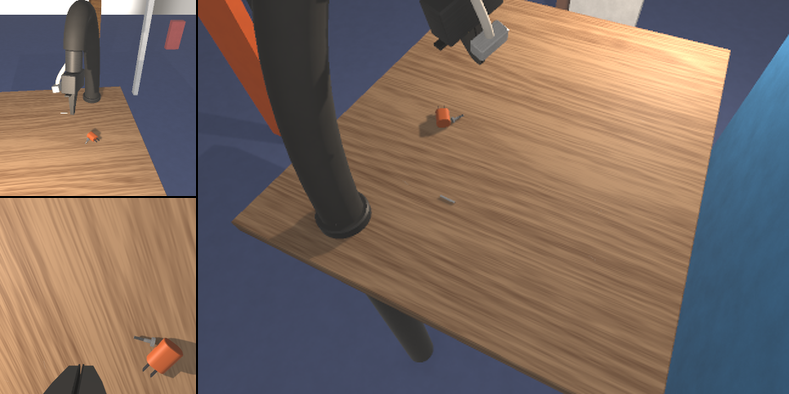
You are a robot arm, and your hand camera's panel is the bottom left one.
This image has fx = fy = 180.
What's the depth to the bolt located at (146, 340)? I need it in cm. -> 22.5cm
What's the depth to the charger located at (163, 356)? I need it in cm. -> 20.8cm
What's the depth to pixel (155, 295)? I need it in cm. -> 21.8cm
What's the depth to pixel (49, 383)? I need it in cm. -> 30.0cm
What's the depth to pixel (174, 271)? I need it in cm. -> 20.6cm
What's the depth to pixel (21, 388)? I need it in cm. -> 32.1cm
